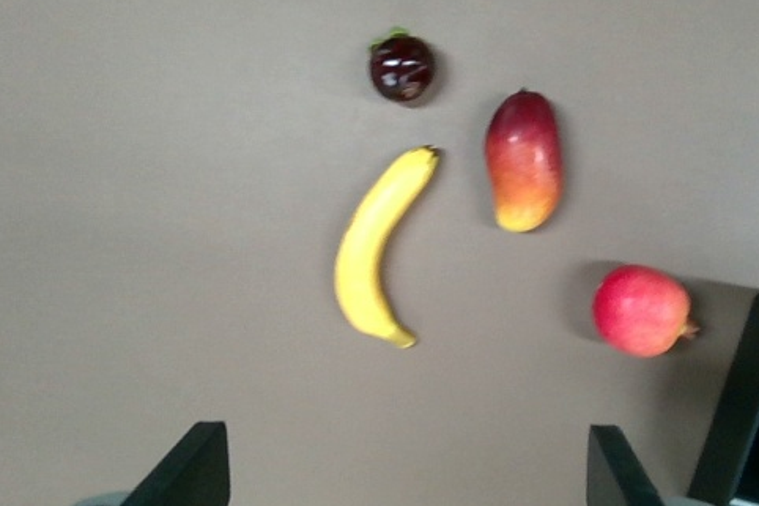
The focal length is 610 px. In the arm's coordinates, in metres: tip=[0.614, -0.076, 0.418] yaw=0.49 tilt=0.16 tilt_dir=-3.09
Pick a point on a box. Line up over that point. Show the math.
Box: at (756, 393)
Going straight down, the gripper lands at: (500, 281)
Gap right in the picture ≈ 0.204 m
Gap up in the picture ≈ -0.081 m
Picture right, in the arm's axes = (cos(yaw), sin(yaw)) = (cos(0.49), sin(0.49)) = (0.882, 0.471)
Picture up, in the arm's axes = (-sin(yaw), cos(yaw)) = (-0.471, 0.882)
Move = gap right × picture right + gap up × picture up = 0.204 × (0.882, 0.471) + (-0.081) × (-0.471, 0.882) = (0.218, 0.025) m
Goal = tip + move = (0.614, -0.076) + (0.218, 0.025) = (0.832, -0.051) m
Distance to move = √(0.218² + 0.025²) = 0.219 m
Lined up before moving (within 0.02 m)? 0.219 ≥ 0.02, so no
